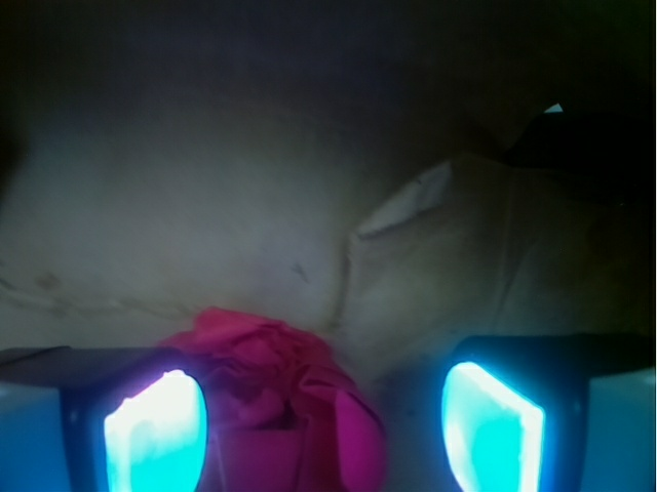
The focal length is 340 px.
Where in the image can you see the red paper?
[278,370]

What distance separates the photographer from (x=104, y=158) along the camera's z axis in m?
0.091

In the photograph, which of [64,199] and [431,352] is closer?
[64,199]

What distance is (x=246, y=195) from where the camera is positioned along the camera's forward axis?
0.099 m

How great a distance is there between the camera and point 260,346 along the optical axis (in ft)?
0.311

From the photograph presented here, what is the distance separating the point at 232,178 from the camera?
0.321ft

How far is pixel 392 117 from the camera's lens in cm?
10.2

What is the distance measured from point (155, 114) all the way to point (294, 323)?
73 mm

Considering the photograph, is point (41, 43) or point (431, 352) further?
point (431, 352)

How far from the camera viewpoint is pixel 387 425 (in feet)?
0.363

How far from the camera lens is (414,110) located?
0.102m

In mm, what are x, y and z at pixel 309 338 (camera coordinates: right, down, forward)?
(-1, 27, 103)

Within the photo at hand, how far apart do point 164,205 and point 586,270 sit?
0.123 metres

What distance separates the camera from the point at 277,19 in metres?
0.082

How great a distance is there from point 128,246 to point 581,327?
13.5 centimetres

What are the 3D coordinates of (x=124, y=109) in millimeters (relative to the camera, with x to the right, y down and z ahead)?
(-52, -39, 90)

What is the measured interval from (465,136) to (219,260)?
0.278ft

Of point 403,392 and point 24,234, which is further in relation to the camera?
point 403,392
